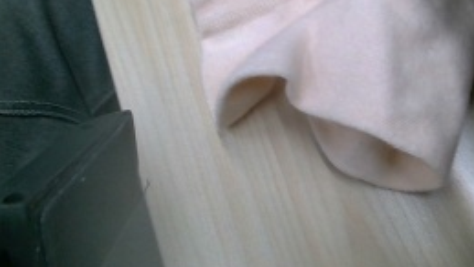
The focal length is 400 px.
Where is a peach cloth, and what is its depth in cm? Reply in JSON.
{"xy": [355, 22], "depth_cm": 12.8}
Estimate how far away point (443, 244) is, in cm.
12.6
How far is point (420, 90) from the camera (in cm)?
12.0
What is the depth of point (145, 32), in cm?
17.7
